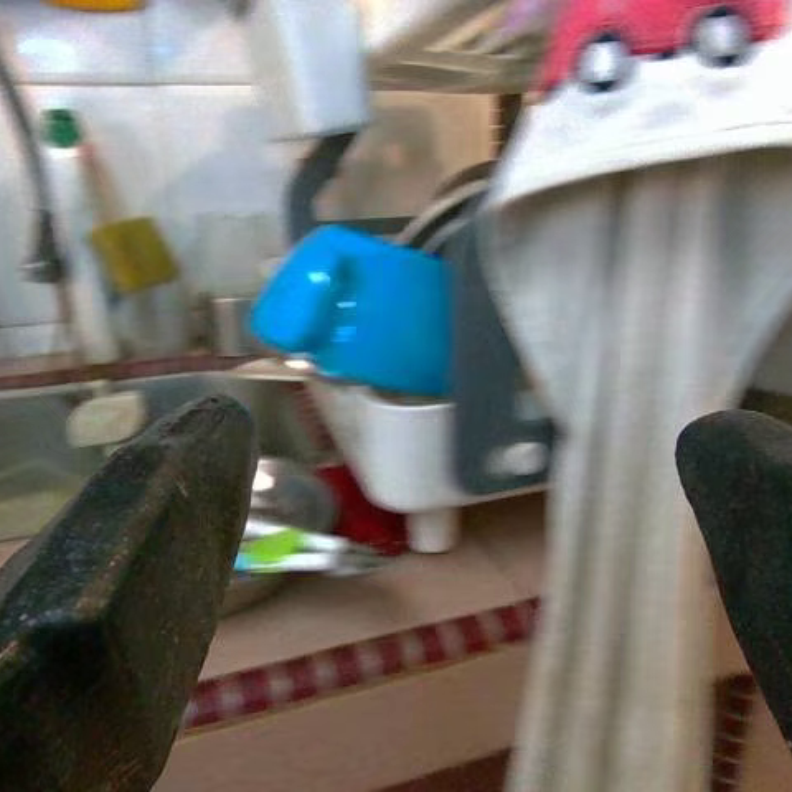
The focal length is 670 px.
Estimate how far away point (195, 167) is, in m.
0.71
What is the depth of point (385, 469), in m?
0.32
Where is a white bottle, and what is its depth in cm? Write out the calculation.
Pixel: (66, 155)
Endpoints: (58, 108), (100, 362)
Size in the image = sqrt((100 - 58)^2 + (362 - 108)^2) = 257 px
Real size ≈ 24.4 cm
Depth = focal length * real size / size in the image = 670 * 24.4 / 257 = 63.6 cm
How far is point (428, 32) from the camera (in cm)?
37.2
